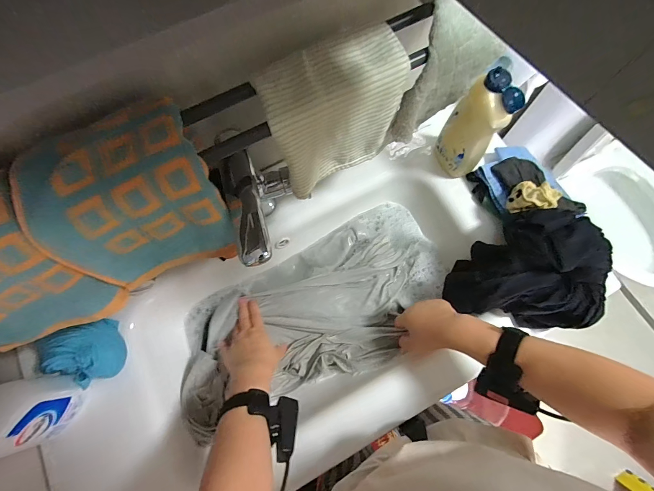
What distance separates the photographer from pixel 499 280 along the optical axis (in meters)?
0.48

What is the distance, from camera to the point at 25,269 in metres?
0.29

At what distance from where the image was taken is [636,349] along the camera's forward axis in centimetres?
121.0

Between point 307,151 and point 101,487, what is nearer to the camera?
point 307,151

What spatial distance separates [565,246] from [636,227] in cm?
84.8

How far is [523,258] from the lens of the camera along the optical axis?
0.46 metres

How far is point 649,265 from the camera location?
37.44 inches

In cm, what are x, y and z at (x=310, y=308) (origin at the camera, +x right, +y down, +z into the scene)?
(-3.0, 11.6, 58.2)

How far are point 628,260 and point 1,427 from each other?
1476 mm

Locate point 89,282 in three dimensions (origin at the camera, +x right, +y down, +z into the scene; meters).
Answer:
(-0.260, 0.040, 0.347)

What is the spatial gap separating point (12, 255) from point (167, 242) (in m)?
0.12

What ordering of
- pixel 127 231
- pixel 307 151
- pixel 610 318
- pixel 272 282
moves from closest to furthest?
1. pixel 127 231
2. pixel 307 151
3. pixel 272 282
4. pixel 610 318

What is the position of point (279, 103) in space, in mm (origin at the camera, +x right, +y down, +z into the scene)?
(-47, -141, 315)

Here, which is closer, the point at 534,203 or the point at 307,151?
the point at 307,151

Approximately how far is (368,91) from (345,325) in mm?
381

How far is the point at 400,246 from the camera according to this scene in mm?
602

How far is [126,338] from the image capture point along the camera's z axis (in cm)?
50.8

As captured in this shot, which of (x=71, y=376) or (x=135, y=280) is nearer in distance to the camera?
(x=135, y=280)

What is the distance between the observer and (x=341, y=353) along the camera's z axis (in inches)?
21.53

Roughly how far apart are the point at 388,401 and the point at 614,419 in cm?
27.0

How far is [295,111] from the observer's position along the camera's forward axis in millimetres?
322

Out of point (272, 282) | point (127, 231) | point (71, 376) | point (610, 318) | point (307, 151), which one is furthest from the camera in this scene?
point (610, 318)

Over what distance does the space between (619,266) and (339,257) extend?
3.291ft
